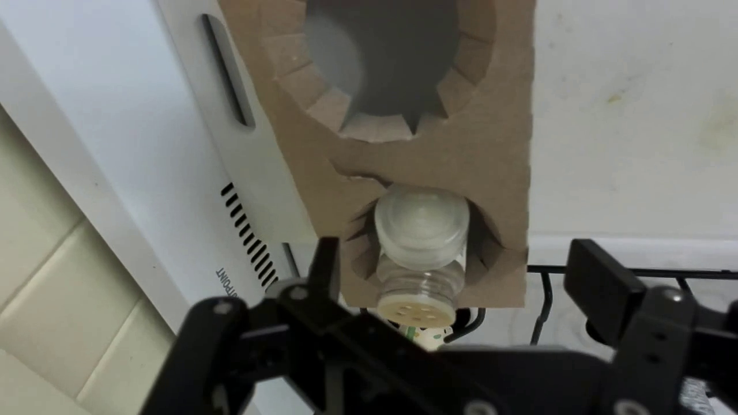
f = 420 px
| the brown cardboard box near (x=473, y=155) → the spot at (x=83, y=18) length | 20.5 cm |
| deeper object, the spot at (x=464, y=93) vs the spot at (x=96, y=268) | the spot at (x=96, y=268) |
| greater camera distance (the spot at (x=708, y=121), the spot at (x=323, y=129)) | the spot at (x=708, y=121) |
